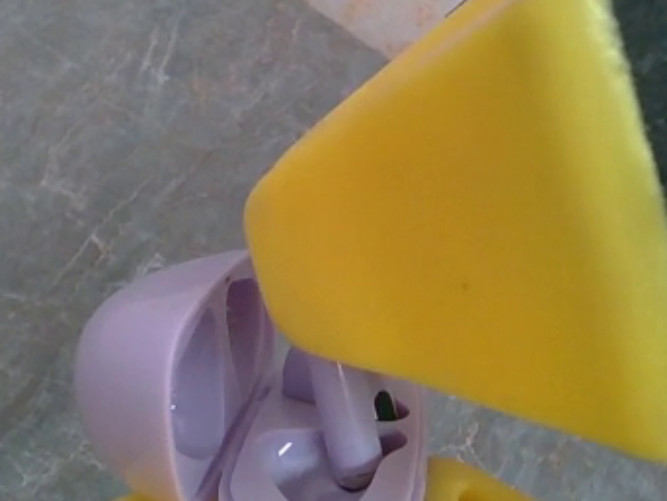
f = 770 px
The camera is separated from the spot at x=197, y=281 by 8.1 cm.
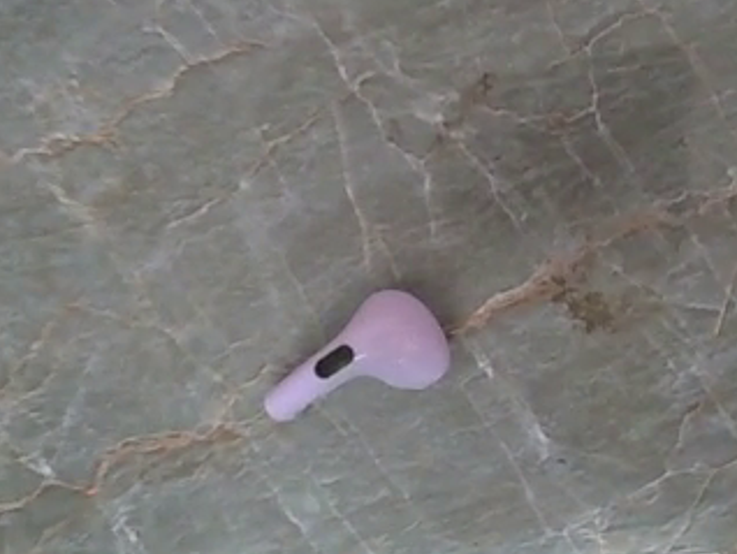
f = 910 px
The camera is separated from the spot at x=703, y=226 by 13.4 cm.
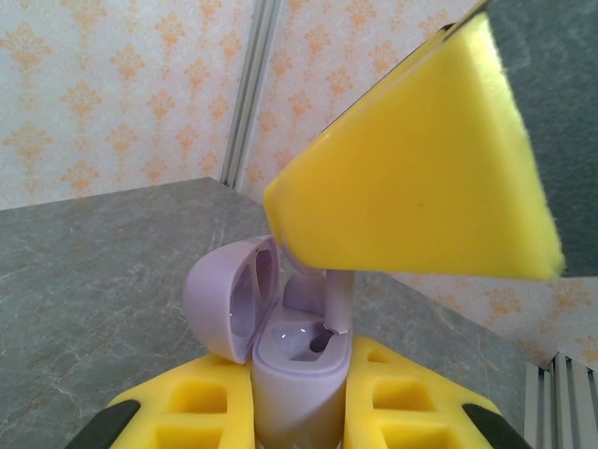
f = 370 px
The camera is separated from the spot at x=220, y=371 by 7.1 cm.
